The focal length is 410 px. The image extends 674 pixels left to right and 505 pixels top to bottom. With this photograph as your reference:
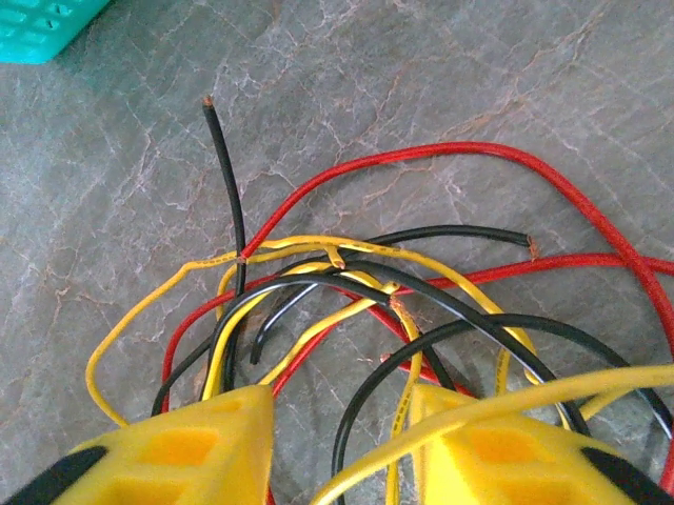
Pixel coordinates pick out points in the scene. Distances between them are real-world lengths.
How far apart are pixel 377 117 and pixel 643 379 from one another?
0.329 feet

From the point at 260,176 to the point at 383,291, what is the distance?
0.230 ft

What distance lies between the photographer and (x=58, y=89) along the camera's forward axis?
209 millimetres

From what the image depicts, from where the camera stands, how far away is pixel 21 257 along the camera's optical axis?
0.232m

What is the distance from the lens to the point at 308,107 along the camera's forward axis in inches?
5.69

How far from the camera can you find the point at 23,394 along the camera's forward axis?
0.778 feet

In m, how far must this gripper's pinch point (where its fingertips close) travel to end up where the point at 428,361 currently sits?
0.039

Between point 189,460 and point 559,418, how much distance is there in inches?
3.81

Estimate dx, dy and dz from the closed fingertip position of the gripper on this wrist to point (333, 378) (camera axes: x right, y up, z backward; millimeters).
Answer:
(-3, -10, -51)

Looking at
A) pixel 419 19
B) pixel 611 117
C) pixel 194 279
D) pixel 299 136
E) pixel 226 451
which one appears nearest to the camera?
pixel 226 451

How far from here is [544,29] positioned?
0.111m

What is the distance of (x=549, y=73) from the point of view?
11.1 cm

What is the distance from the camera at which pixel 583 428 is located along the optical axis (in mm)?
93

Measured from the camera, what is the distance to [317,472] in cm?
14.9

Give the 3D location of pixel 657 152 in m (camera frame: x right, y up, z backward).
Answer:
(0.078, 0.024, -0.101)

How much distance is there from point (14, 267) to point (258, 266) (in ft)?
0.578

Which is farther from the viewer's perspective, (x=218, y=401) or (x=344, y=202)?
(x=344, y=202)

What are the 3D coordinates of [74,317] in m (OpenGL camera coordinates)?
(-0.139, -0.035, -0.212)

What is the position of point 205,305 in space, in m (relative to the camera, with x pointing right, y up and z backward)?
(-0.050, -0.021, -0.153)

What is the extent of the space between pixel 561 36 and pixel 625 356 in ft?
0.282

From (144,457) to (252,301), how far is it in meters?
0.078

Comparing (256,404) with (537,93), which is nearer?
(256,404)

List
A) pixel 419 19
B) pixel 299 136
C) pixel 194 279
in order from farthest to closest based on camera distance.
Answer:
pixel 194 279, pixel 299 136, pixel 419 19

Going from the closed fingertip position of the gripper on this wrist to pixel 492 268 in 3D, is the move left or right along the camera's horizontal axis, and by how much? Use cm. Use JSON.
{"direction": "right", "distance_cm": 4.3}

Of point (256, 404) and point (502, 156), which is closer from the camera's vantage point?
point (256, 404)

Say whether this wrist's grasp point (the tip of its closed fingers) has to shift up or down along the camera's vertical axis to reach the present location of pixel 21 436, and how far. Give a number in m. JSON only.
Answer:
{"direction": "down", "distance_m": 0.075}

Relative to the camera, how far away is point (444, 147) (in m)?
0.122
